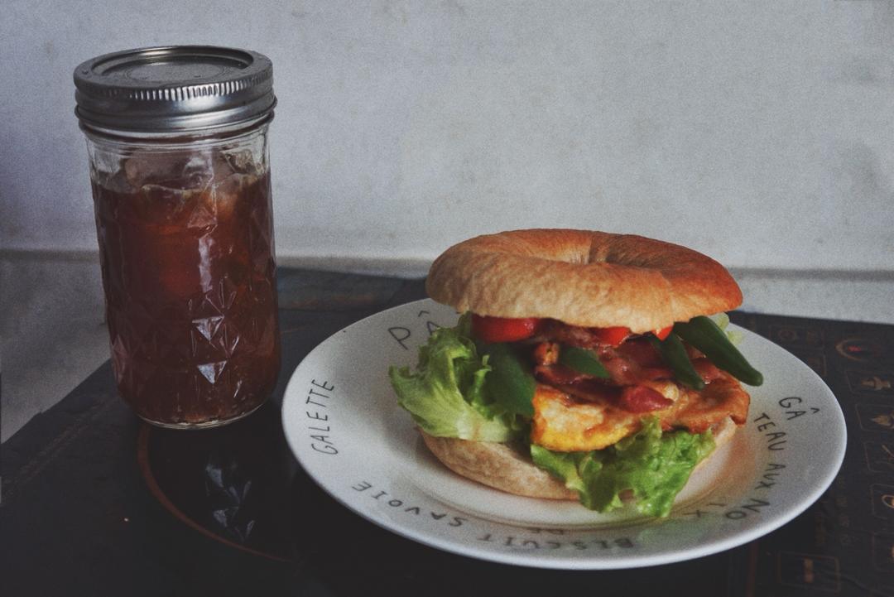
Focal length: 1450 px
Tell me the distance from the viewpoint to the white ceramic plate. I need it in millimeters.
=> 472 millimeters
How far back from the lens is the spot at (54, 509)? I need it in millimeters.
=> 486 millimeters
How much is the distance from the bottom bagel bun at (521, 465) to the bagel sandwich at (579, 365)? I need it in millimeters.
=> 39 millimeters
